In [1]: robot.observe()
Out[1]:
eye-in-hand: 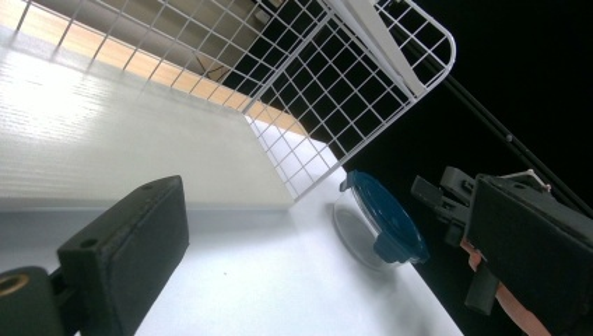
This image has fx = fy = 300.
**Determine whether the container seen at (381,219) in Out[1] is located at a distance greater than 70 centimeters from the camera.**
No

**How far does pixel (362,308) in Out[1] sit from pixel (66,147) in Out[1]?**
Just about 32.4 centimeters.

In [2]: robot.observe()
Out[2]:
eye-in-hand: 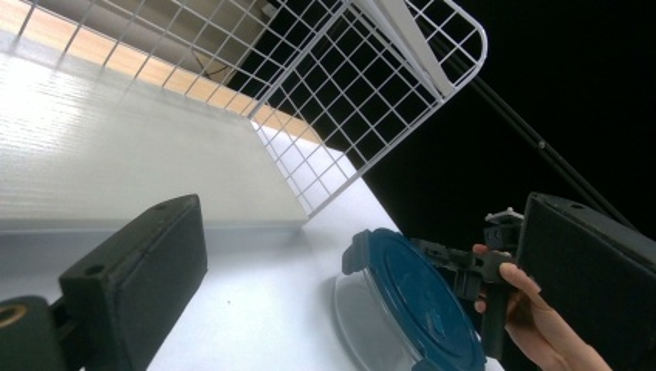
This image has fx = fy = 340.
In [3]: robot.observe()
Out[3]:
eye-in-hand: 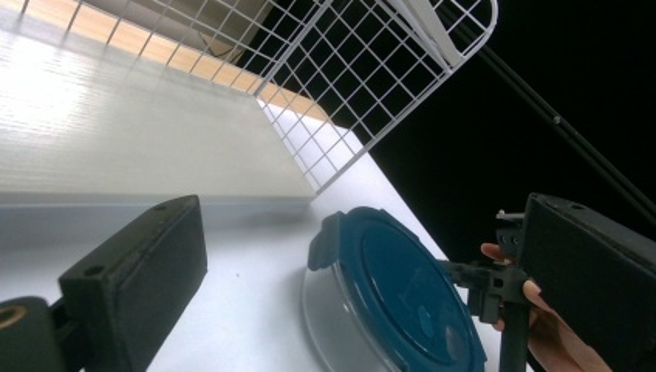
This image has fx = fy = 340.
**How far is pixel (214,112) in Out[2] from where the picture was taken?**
Depth: 34.7 centimeters.

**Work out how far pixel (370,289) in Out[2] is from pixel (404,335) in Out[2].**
roughly 4.3 centimeters

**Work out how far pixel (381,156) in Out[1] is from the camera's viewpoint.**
I'd estimate 132.6 centimeters.

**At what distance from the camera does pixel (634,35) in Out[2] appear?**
About 97.5 centimeters.

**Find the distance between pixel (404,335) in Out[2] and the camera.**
That's 25.9 centimeters.

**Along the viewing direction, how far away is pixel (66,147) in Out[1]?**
The camera is 19.0 centimeters from pixel (66,147) in Out[1].

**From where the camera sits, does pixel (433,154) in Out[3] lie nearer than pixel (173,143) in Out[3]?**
No

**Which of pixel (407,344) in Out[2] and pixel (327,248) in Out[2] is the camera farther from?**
pixel (327,248) in Out[2]

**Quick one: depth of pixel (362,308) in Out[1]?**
Somewhere near 34.9 centimeters.

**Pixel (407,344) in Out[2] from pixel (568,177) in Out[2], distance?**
It comes to 108.0 centimeters.

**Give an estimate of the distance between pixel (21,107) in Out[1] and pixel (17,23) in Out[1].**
About 9.0 centimeters apart.

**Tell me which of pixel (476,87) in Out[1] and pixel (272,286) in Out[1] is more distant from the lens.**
Pixel (476,87) in Out[1], by depth.

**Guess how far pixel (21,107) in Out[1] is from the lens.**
The camera is 18.5 centimeters from pixel (21,107) in Out[1].

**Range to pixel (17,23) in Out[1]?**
I'd estimate 22.6 centimeters.

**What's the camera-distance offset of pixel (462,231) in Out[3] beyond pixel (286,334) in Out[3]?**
Pixel (462,231) in Out[3] sits 102.9 centimeters further back.

